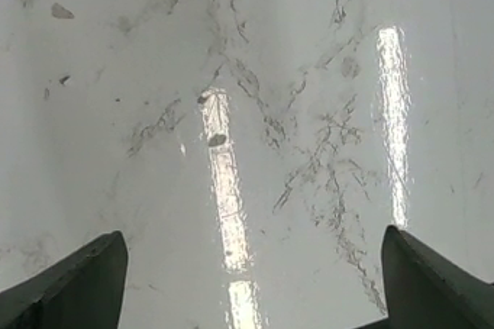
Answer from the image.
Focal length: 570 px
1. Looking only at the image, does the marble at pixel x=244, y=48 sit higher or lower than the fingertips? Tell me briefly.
The marble at pixel x=244, y=48 is higher in the image.
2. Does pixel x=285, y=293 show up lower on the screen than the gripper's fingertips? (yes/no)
Yes.
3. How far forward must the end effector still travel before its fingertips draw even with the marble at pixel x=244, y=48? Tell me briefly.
176mm in the pointing direction.
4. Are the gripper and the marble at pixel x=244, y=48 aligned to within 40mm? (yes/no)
no
